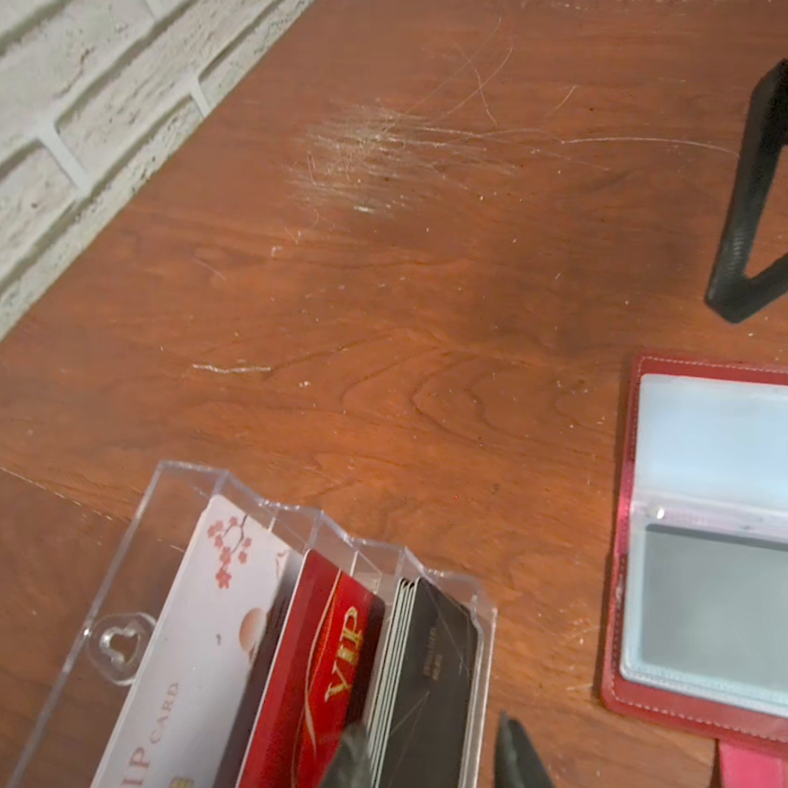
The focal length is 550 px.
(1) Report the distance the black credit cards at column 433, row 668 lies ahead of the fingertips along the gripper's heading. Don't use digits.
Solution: Seventy-five millimetres.
